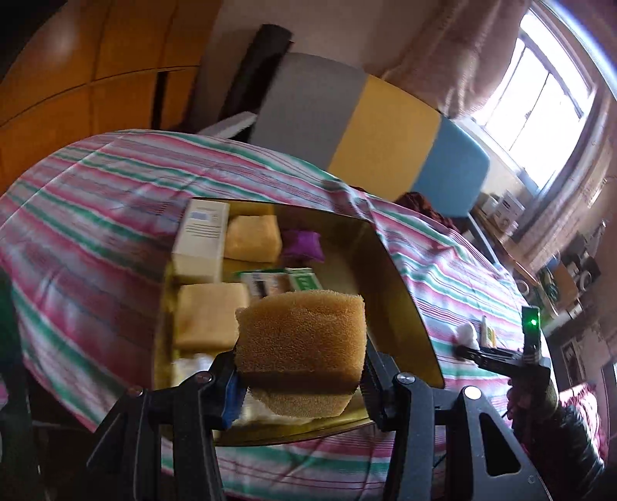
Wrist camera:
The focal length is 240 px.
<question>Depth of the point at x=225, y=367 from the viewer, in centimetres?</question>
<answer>8.5 centimetres.</answer>
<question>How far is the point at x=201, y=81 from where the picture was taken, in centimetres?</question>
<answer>89.1 centimetres.</answer>
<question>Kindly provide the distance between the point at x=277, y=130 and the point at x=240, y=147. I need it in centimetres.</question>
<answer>50.5 centimetres.</answer>
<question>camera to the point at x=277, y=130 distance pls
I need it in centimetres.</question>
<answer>86.0 centimetres.</answer>
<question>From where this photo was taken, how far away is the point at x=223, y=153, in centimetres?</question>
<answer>44.9 centimetres.</answer>
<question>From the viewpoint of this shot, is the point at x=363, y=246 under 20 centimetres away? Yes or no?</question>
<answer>No.</answer>
